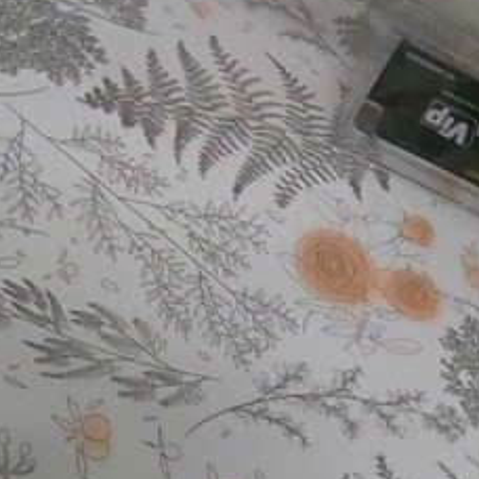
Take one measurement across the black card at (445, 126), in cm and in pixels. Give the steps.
Actual size: about 4.8 cm
Edges: (429, 161), (470, 76)
Apparent size = sqrt((470 - 429)^2 + (161 - 76)^2) = 94 px
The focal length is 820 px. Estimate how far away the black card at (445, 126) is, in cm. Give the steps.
Distance = focal length * actual size / apparent size = 820 * 4.8 / 94 = 41.9 cm
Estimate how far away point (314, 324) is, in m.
0.362
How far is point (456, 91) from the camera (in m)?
0.402
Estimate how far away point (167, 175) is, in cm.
36.7
